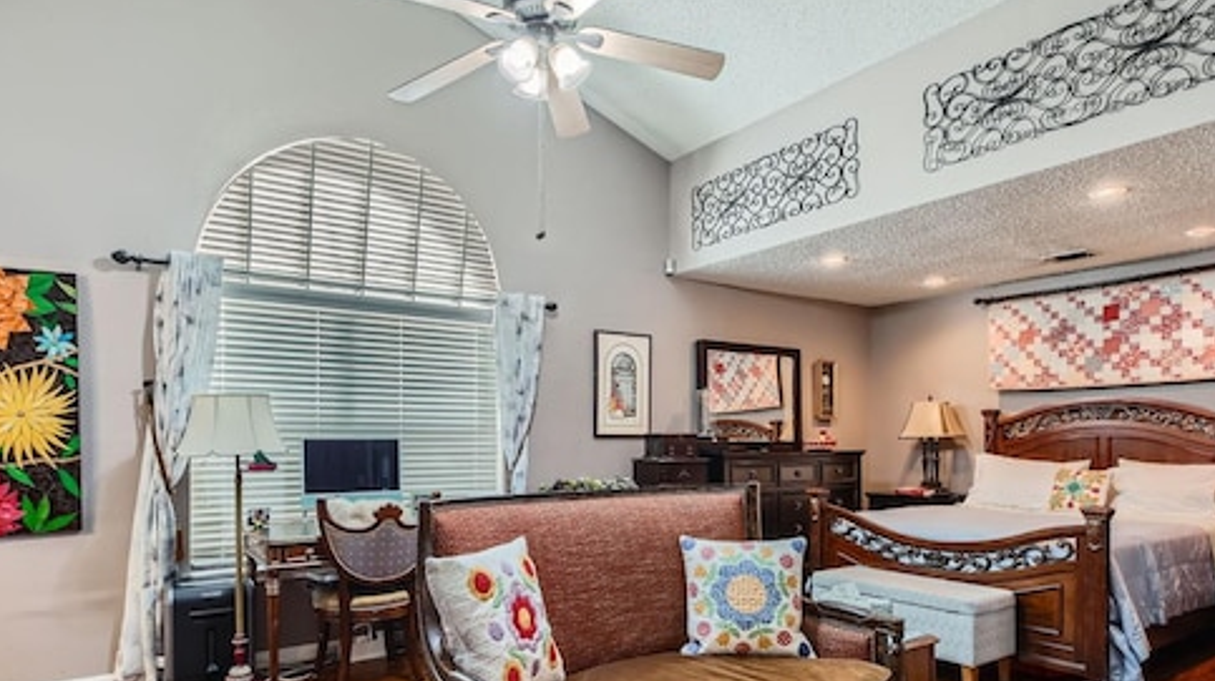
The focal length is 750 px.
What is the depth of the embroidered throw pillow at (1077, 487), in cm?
483.4
